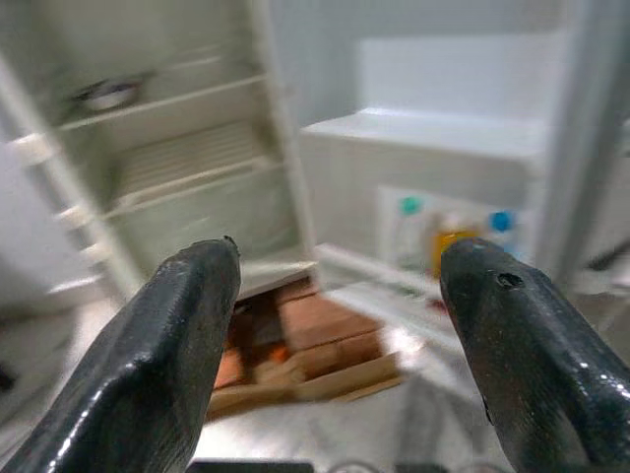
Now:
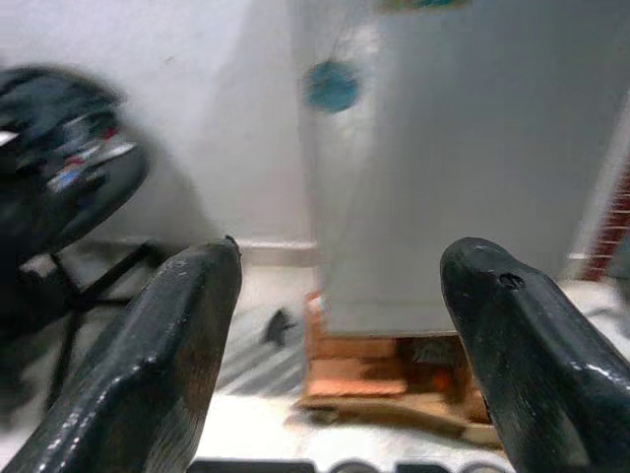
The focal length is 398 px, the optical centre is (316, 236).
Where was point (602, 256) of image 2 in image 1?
hidden
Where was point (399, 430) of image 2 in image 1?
[245, 414]
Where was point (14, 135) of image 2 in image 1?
out of view
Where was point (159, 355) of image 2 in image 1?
on the gripper
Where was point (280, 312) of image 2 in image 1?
hidden
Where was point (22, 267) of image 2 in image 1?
out of view
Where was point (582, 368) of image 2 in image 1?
on the gripper
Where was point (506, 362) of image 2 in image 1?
on the gripper
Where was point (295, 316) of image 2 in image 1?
hidden
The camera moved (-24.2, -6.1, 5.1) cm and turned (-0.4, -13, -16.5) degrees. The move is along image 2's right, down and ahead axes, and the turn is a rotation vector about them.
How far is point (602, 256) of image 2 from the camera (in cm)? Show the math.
Same point in image 1: hidden, so can't triangulate
Depth by eye ~ 108.9 cm
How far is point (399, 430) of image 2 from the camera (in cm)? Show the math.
Same point in image 1: (245, 414)
Lens distortion: small
Without the rotation = (245, 414) rotated by (0.4, 13, 16.5) degrees = (289, 392)
Parallax in x = 289 - 399 = -110 px
Pixels from centre = 289 - 316 = -27 px
Depth = (focal length * move right - pixels from centre * move ahead) / parallax = (398 * (-24.2) - (-27) * 5.1) / (-110) = (-9631.6 - (-137.7)) / (-110) = -9493.9 / (-110) = 86.3 cm
